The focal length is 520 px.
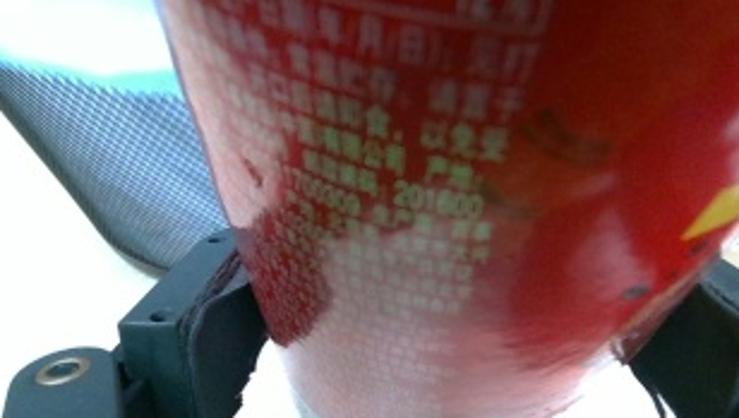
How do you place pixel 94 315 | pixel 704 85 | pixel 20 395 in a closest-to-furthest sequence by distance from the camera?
1. pixel 704 85
2. pixel 20 395
3. pixel 94 315

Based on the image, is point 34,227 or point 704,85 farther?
point 34,227

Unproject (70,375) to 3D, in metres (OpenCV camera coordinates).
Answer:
(-0.037, 0.021, 0.065)

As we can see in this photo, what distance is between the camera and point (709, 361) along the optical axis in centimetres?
7.4

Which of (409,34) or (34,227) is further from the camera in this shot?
(34,227)

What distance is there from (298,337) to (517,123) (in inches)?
1.79

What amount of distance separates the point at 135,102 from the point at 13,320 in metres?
0.168

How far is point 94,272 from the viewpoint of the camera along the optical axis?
0.983 ft

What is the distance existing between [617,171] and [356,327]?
0.111 ft

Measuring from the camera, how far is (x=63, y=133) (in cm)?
21.1

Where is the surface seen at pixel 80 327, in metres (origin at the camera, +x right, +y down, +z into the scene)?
(-0.151, 0.062, 0.278)

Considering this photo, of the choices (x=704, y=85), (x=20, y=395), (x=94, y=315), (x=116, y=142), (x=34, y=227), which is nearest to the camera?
(x=704, y=85)

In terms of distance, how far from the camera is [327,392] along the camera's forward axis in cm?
7.8

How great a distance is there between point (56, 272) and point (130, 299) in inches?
1.95

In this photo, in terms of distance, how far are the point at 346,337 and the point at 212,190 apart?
176 mm

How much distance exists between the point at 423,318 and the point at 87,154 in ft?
0.670

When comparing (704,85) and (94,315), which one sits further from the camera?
(94,315)

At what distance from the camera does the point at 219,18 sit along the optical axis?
0.135 feet

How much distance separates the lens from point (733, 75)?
3.4 cm

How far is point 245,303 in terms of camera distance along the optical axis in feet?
0.282

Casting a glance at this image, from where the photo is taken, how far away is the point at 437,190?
0.043 meters

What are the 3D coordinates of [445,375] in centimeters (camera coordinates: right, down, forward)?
(0.9, 2.1, 6.3)

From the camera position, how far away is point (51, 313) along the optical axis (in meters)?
0.284
